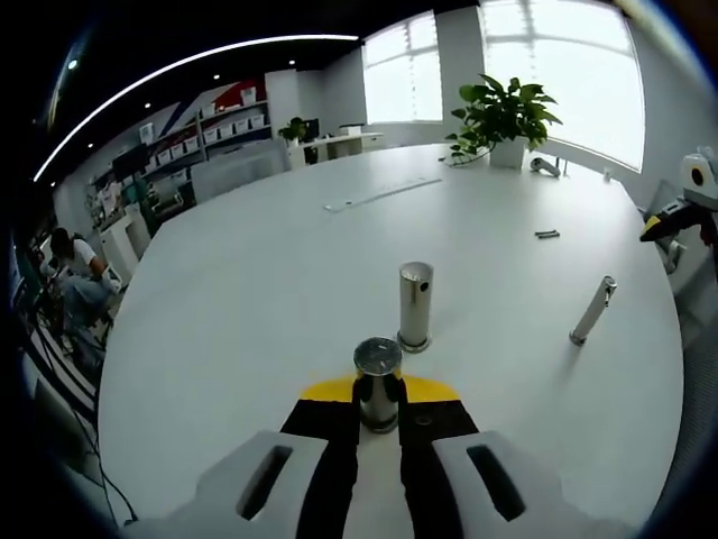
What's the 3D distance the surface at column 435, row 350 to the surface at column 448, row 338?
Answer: Approximately 15 millimeters
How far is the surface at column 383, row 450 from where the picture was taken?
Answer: Approximately 107 millimeters
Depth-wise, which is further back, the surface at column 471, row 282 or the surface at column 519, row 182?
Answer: The surface at column 519, row 182
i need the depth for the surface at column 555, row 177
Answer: Approximately 634 millimeters
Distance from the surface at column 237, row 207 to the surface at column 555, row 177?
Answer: Approximately 1048 millimeters
